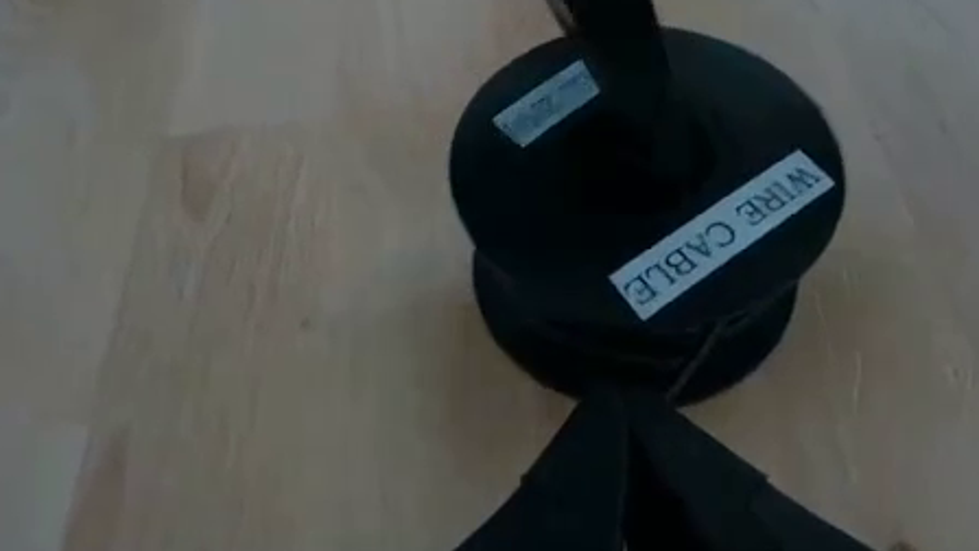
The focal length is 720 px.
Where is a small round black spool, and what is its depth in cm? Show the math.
Location: (569, 208)
Endpoints: (471, 235), (841, 199)
Size in the image = √((841 - 471)² + (235 - 199)²) = 372 px
Actual size ≈ 6.0 cm
Distance from the camera = focal length · actual size / size in the image = 720 · 6.0 / 372 = 11.6 cm
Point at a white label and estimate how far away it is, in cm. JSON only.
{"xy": [680, 261], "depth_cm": 11.1}
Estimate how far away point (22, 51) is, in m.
0.194
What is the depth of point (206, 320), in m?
0.146
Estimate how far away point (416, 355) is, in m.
0.140
